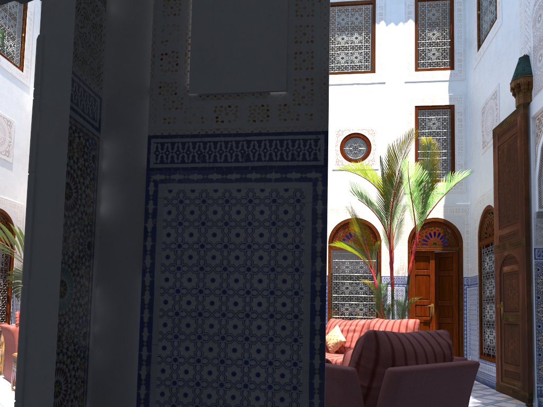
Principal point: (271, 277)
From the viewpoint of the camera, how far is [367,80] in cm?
587

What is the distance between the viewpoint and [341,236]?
5.78 metres

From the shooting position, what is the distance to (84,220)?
1168mm

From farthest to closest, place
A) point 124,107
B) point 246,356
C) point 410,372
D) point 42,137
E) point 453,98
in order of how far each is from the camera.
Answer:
point 453,98, point 410,372, point 124,107, point 246,356, point 42,137

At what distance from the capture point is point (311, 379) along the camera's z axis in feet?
3.70

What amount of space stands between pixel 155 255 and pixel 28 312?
35 centimetres

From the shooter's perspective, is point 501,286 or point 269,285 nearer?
point 269,285

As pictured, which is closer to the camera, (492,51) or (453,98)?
(492,51)

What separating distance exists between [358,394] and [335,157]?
4614 millimetres

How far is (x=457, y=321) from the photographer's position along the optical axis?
555 centimetres

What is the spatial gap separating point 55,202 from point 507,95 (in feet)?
15.5

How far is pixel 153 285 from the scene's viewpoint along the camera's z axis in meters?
1.19

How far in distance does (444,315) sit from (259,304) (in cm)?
500

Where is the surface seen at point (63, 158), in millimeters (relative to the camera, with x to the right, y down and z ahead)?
(-420, -240, 939)

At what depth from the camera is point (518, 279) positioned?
393 cm

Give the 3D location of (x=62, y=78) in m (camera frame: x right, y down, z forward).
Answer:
(-0.43, -0.41, 0.95)

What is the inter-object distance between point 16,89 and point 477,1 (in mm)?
5737

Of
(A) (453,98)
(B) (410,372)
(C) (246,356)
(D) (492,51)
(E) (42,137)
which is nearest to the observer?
(E) (42,137)

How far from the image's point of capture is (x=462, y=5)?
580cm

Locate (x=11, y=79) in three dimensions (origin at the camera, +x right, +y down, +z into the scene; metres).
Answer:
(-3.27, -2.49, 5.85)

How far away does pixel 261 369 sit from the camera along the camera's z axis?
114 centimetres

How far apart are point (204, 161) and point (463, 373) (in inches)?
54.6

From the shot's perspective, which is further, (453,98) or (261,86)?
(453,98)
